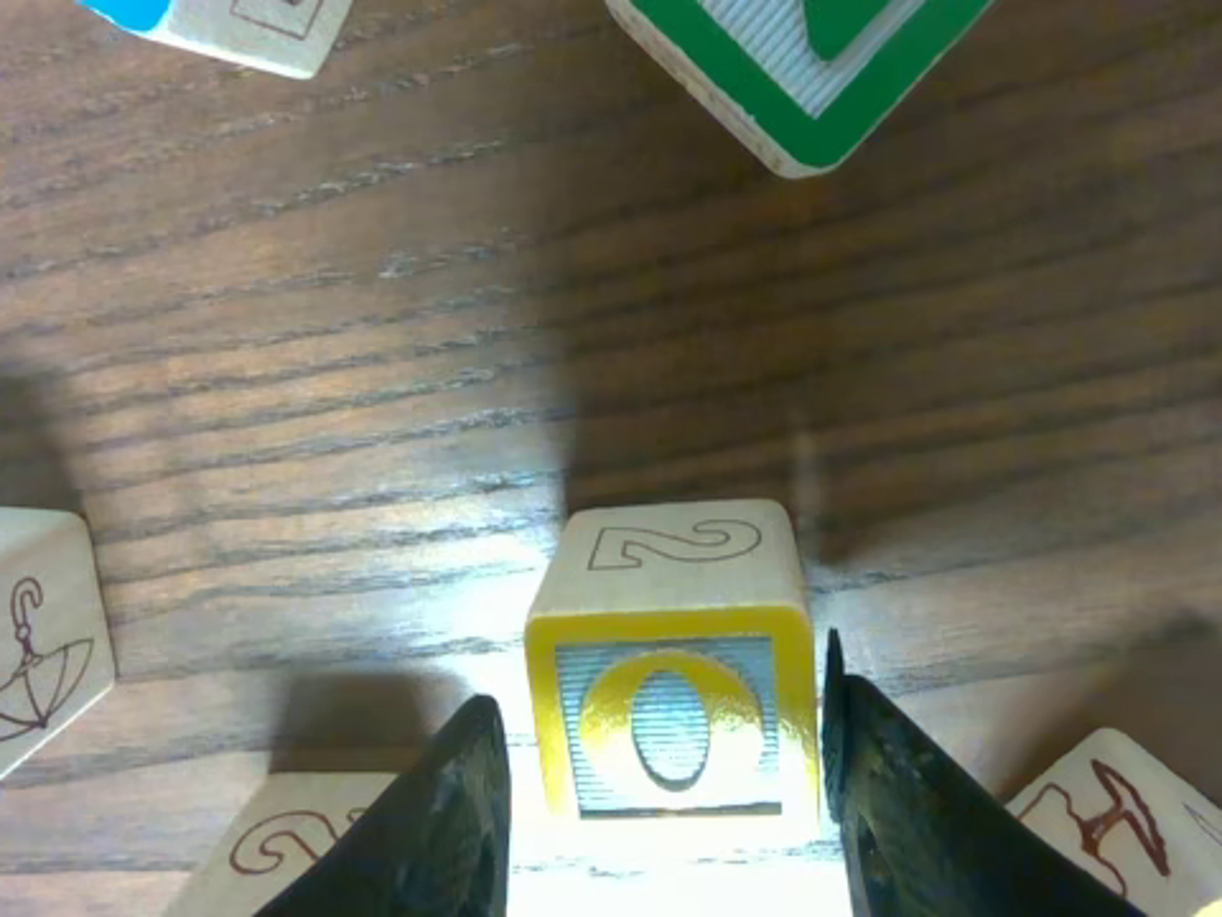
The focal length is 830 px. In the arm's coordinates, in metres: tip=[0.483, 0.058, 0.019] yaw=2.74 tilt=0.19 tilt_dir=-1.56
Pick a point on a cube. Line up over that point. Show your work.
Cube: pixel (670, 640)
Going straight down, the gripper lands at: (646, 758)
Error right in the picture ~ 0.002 m
Error up in the picture ~ 0.018 m
Picture right, in the arm's axes = (cos(yaw), sin(yaw)) = (cos(2.74), sin(2.74)) = (-0.920, 0.391)
Picture up, in the arm's axes = (-sin(yaw), cos(yaw)) = (-0.391, -0.920)
Move = error right * picture right + error up * picture up = 0.002 * (-0.920, 0.391) + 0.018 * (-0.391, -0.920) = (-0.009, -0.016) m
New position = tip + move = (0.483, 0.058) + (-0.009, -0.016) = (0.474, 0.042) m
Length of the move = sqrt((-0.009)**2 + (-0.016)**2) = 0.018 m
Lined up before the move (within 0.02 m)? 0.018 < 0.02, so yes
